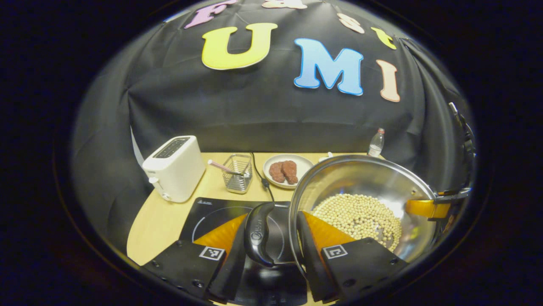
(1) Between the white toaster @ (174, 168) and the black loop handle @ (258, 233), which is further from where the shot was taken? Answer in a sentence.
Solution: The white toaster sits farther back.
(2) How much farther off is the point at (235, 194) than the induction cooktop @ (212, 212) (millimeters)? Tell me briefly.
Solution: 143 millimeters farther.
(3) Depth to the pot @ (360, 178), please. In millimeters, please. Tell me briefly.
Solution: Around 212 millimeters.
